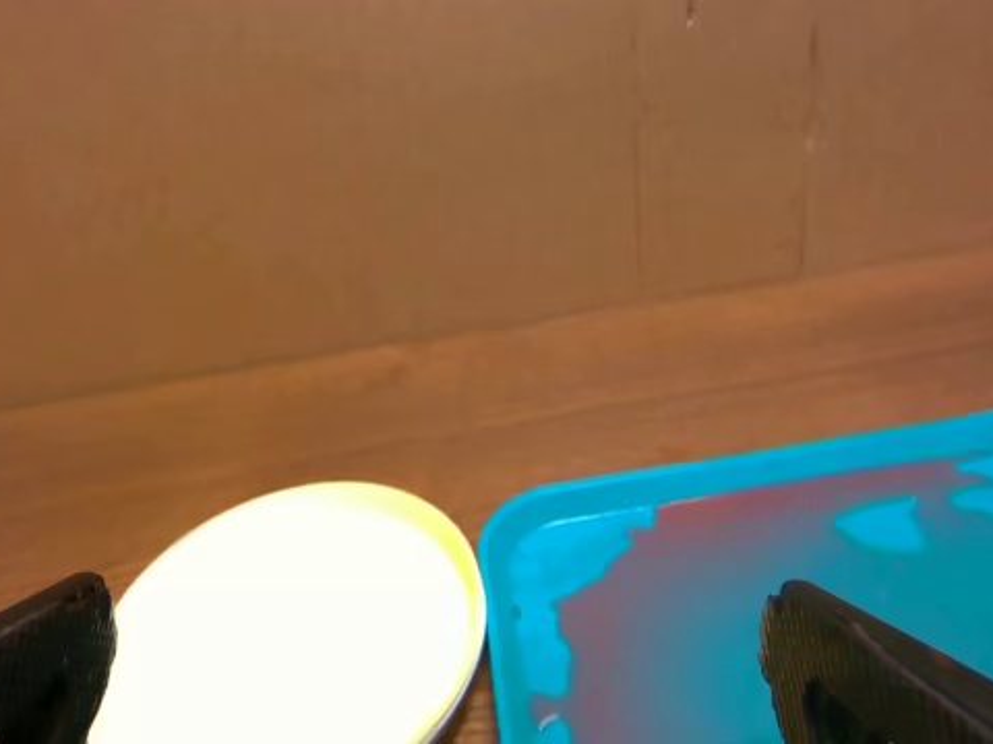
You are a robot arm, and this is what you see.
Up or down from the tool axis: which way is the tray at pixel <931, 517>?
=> Down
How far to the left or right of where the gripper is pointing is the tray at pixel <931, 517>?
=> Right: 24.0 cm
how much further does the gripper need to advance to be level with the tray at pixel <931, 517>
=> 19.1 cm
